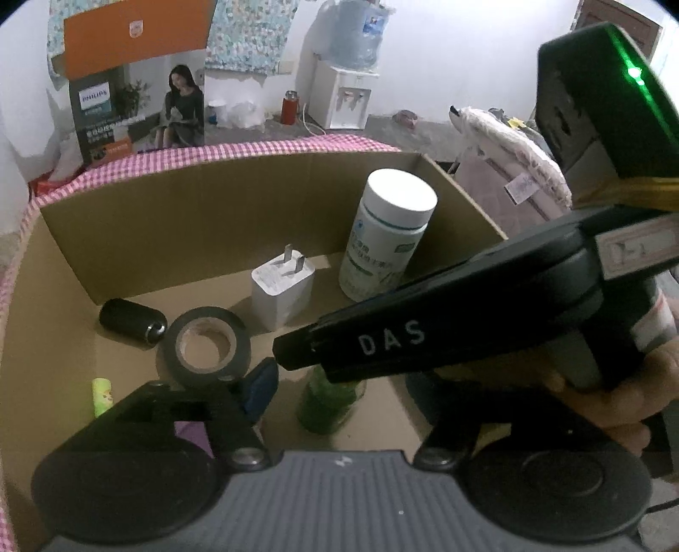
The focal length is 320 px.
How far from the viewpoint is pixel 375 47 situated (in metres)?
1.276

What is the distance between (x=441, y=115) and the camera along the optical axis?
199.4 centimetres

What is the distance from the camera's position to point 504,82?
6.192 feet

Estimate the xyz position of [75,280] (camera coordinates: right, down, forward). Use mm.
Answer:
(-213, -8, 188)

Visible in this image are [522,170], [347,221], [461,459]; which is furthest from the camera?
[522,170]

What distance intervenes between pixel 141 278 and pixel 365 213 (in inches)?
7.83

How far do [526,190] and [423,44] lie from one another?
1.618 m

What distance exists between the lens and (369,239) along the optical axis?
0.235m

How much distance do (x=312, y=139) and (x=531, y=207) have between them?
449 millimetres

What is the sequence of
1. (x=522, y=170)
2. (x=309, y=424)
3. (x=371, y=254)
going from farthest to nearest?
(x=522, y=170) → (x=371, y=254) → (x=309, y=424)

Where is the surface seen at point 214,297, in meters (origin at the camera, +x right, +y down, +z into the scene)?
(-0.112, 0.006, 0.264)

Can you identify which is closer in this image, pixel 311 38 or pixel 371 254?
pixel 371 254

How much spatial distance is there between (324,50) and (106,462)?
184.0cm

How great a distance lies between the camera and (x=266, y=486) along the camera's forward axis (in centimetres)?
5.2

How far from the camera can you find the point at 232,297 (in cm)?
26.8

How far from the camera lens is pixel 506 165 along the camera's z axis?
0.575 meters

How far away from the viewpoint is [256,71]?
4.382ft

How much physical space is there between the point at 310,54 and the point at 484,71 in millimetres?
1330

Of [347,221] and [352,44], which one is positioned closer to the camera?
[347,221]

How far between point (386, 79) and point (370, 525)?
208.5cm

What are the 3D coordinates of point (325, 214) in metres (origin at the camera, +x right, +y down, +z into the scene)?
(-0.015, -0.069, 0.282)

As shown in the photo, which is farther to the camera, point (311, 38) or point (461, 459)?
point (311, 38)

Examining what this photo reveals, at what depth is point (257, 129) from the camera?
1420mm
